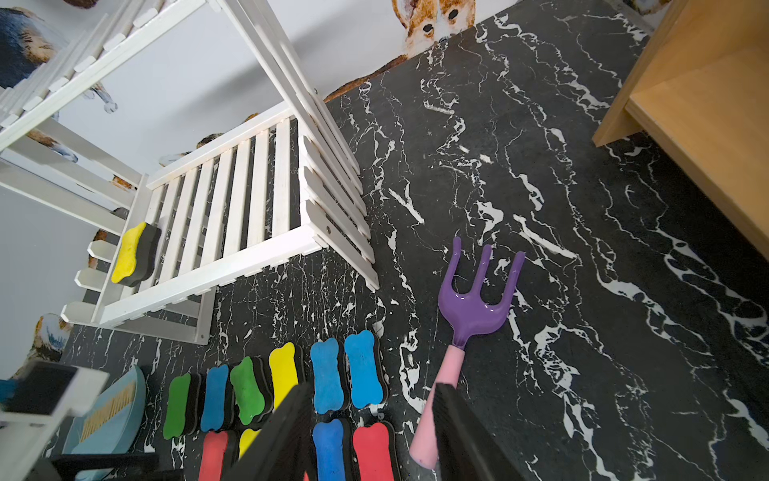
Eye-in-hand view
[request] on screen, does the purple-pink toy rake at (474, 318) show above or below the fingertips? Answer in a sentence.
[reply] The purple-pink toy rake at (474, 318) appears above the fingertips in the picture.
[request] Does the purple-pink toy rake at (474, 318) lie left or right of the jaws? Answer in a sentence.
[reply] The purple-pink toy rake at (474, 318) is positioned to the gripper's right.
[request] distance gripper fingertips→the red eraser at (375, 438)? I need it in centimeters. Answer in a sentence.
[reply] Distance from the claw tips to the red eraser at (375, 438) is estimated at 21.0 cm.
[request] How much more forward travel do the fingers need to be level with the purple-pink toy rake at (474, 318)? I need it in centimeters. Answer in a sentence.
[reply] The approach-axis offset between the TCP and the purple-pink toy rake at (474, 318) is 15.8 cm.
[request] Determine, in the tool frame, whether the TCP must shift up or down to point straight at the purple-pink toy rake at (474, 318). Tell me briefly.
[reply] It's down.
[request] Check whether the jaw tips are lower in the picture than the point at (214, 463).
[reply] No.
